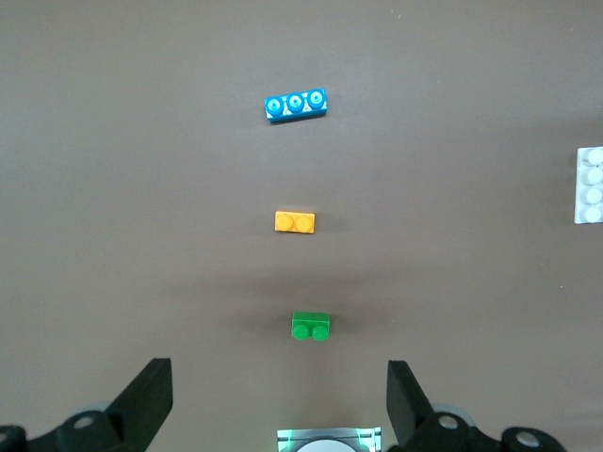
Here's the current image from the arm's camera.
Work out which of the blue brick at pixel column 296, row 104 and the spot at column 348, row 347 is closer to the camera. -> the blue brick at pixel column 296, row 104
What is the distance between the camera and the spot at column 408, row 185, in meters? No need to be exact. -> 0.61 m
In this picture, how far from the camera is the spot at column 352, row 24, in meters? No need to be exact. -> 0.57 m
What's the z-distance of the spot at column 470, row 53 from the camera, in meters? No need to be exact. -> 0.58 m
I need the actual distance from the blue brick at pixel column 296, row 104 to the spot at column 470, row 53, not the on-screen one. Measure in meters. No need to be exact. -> 0.29 m
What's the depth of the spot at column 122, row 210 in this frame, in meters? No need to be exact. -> 0.62 m
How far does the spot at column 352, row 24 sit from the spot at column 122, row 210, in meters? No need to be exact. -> 0.49 m
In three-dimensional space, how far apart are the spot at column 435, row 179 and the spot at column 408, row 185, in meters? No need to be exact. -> 0.05 m
